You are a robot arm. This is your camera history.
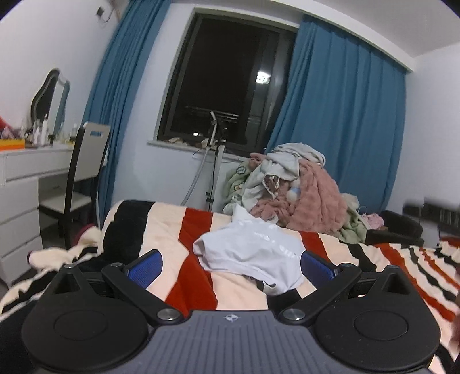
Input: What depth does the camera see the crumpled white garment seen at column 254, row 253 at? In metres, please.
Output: around 0.5m
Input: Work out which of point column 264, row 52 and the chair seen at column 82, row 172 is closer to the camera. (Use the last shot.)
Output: the chair seen at column 82, row 172
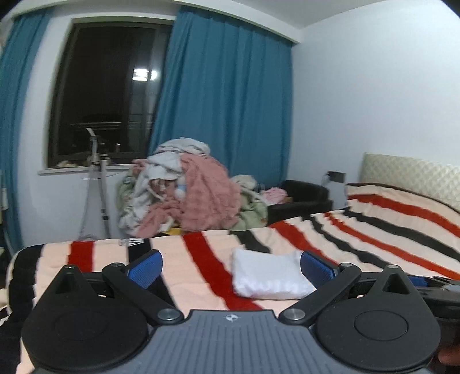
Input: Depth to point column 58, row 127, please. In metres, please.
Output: around 1.3m
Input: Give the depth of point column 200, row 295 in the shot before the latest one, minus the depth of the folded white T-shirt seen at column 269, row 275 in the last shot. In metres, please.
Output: -0.3m
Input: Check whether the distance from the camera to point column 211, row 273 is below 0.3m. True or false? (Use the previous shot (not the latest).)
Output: false
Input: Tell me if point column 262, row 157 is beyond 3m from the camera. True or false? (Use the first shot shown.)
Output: false
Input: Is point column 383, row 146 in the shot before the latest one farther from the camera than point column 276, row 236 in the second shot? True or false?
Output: true
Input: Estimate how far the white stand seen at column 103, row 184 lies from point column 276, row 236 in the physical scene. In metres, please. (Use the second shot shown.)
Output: around 1.2m
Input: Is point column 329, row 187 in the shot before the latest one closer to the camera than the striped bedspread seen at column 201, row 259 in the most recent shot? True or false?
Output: false
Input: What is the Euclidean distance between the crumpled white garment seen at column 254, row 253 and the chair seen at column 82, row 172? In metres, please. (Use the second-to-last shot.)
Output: around 1.2m
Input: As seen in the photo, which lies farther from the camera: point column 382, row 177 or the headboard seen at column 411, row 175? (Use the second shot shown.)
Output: point column 382, row 177
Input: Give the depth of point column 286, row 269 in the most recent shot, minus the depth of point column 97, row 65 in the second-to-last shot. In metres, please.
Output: -0.7m
